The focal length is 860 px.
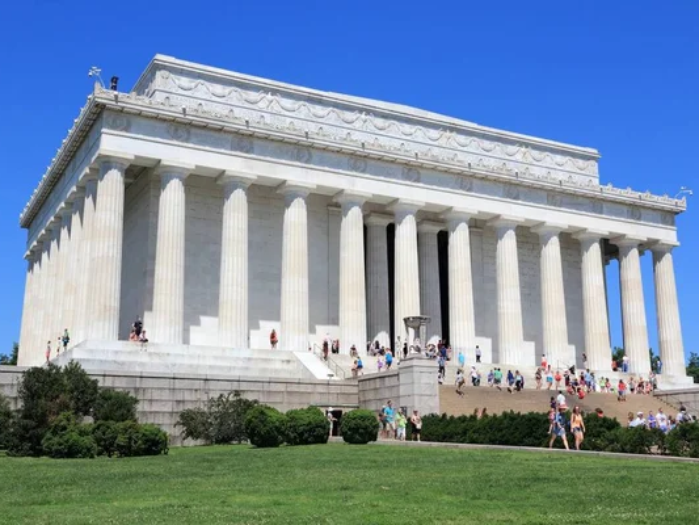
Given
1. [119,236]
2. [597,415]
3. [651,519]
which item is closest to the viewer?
[651,519]

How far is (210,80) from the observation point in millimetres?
53492

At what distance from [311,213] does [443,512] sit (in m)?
44.4

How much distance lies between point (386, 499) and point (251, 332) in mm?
38989

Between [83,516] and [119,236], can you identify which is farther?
[119,236]

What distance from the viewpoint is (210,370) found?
42382 mm

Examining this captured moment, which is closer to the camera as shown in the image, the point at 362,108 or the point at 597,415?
the point at 597,415

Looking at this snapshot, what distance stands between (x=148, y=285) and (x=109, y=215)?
5.87 m

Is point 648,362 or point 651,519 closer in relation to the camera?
point 651,519

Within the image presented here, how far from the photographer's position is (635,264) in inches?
2465

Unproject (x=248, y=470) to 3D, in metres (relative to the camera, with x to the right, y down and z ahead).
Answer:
(-2.36, 4.85, 20.12)

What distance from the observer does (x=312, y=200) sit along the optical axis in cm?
5661

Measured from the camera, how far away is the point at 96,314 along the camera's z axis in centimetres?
4402

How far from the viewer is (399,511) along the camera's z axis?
518 inches

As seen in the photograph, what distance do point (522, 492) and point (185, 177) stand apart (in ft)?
120

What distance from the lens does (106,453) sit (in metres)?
27.1

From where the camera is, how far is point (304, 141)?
51.1 m

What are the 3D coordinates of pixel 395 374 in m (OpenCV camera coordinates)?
(1.96, 4.78, 36.80)

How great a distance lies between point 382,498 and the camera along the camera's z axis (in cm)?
1465

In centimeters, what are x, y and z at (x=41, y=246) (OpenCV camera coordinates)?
(-2277, -121, 6353)

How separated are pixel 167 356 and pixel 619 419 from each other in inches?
896

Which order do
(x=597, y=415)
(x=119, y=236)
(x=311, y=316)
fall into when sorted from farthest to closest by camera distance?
(x=311, y=316), (x=119, y=236), (x=597, y=415)

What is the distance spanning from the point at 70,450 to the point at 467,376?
93.2ft
